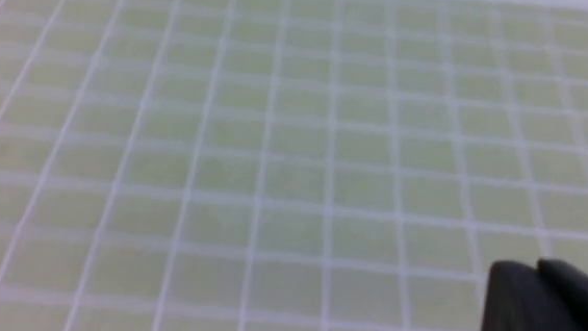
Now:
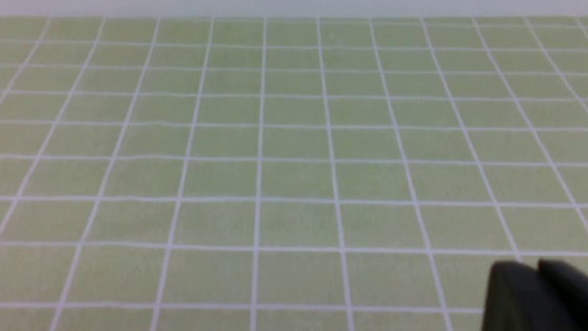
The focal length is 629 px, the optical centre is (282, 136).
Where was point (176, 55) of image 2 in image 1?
[197, 22]
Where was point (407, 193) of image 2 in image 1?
[397, 198]
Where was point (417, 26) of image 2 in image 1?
[436, 10]
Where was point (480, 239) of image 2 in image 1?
[455, 253]
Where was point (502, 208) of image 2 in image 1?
[480, 223]
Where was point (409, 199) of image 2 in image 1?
[398, 205]
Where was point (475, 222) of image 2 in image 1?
[453, 235]
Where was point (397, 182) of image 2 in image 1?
[389, 186]
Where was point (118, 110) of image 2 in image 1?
[138, 81]
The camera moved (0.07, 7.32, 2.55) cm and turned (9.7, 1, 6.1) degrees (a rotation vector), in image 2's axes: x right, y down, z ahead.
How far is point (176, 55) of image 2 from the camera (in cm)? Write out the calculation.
In image 1: (197, 22)
Lens distortion: small
With the camera's turn undone = (197, 22) rotated by (-9.7, -1, -6.1) degrees = (181, 139)
Parallax in y = 139 − 55 = 84 px
Pixels from centre = 139 − 136 = 3 px
Depth = (focal length × move down − pixels from centre × move ahead) ÷ parallax = (629 × 7.32 − 3 × 2.55) ÷ 84 = (4604.28 − 7.65) ÷ 84 = 4596.63 ÷ 84 = 54.7 cm
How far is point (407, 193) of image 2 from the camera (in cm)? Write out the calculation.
In image 1: (397, 198)
Lens distortion: small
With the camera's turn undone = (397, 198) rotated by (-9.7, -1, -6.1) degrees = (401, 295)
Parallax in y = 295 − 193 = 102 px
Pixels from centre = 295 − 136 = 159 px
Depth = (focal length × move down − pixels from centre × move ahead) ÷ parallax = (629 × 7.32 − 159 × 2.55) ÷ 102 = (4604.28 − 405.45) ÷ 102 = 4198.83 ÷ 102 = 41.2 cm
